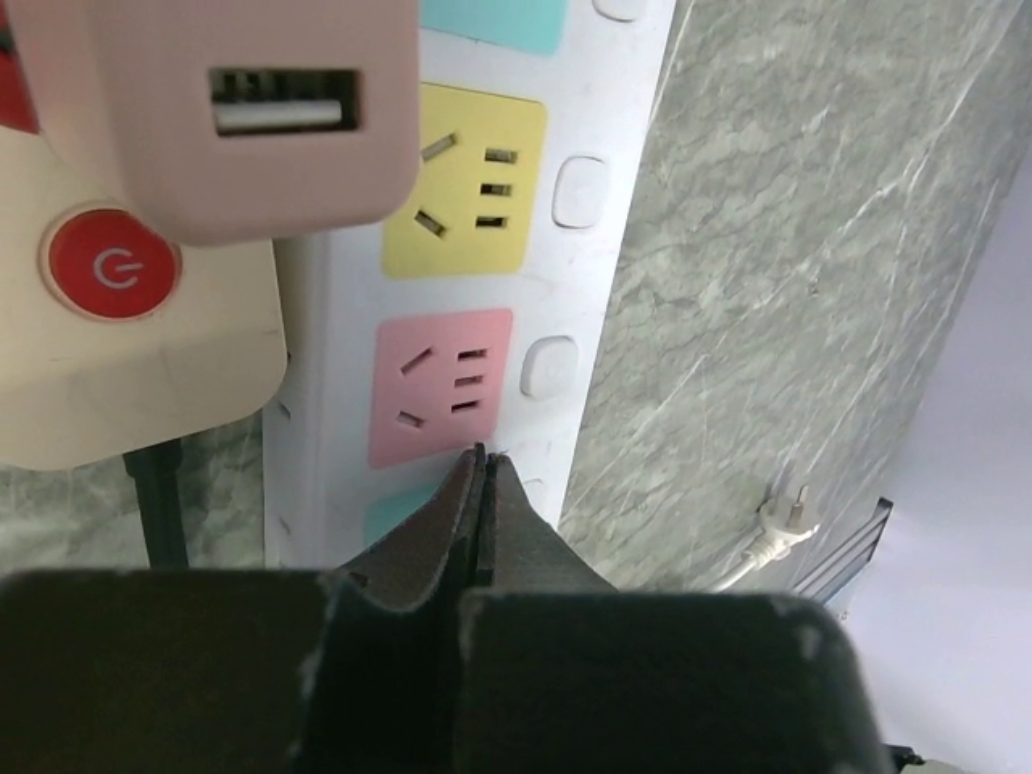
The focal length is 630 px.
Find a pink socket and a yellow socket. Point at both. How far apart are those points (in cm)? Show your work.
Pink socket: pixel (441, 387), depth ≈ 13.6 cm
Yellow socket: pixel (468, 181), depth ≈ 11.8 cm
Offset in the image plane ≈ 3.9 cm
Depth offset = 13.6 - 11.8 = 1.8 cm
Total distance = sqrt(offset in the image plane^2 + depth offset^2) = sqrt(3.9^2 + 1.8^2) = 4.3 cm
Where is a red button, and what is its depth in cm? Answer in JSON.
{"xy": [108, 270], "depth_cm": 8.7}
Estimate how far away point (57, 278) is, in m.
0.084
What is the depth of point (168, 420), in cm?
10.3
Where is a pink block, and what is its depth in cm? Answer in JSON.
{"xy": [226, 105], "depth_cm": 4.8}
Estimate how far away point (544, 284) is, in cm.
14.4
